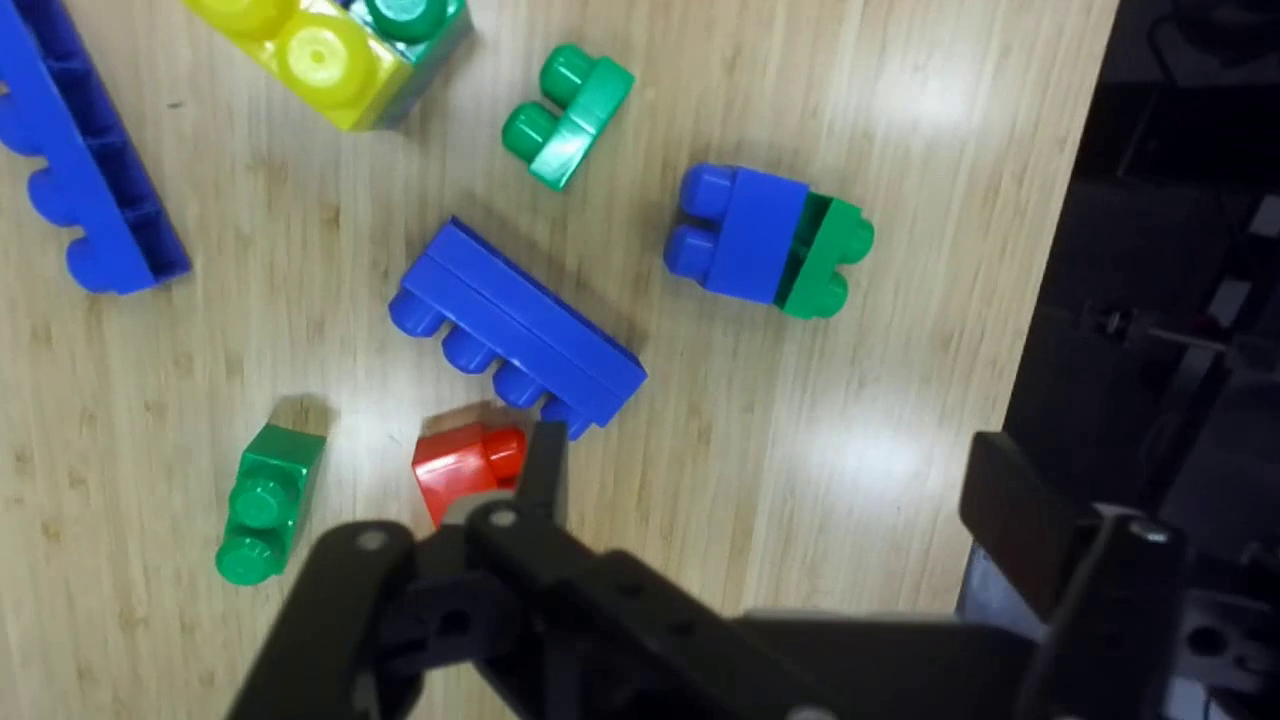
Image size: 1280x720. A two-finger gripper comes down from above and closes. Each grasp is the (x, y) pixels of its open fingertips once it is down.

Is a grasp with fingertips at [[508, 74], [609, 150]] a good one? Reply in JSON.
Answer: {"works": true}

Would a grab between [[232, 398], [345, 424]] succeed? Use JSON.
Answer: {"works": false, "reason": "misses"}

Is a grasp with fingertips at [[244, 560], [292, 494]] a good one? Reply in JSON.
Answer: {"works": false, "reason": "finger_hits_object"}

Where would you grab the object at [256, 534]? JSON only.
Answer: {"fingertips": [[215, 493], [327, 512]]}

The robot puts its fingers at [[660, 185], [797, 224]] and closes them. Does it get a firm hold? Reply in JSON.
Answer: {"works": true}

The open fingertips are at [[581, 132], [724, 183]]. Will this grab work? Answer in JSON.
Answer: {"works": false, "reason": "finger_hits_object"}

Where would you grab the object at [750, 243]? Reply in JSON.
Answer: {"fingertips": [[715, 310], [735, 141]]}

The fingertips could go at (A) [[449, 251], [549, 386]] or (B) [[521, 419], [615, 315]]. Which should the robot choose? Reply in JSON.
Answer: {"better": "B", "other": "too_narrow"}

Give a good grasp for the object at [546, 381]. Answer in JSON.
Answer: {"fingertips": [[471, 391], [565, 275]]}

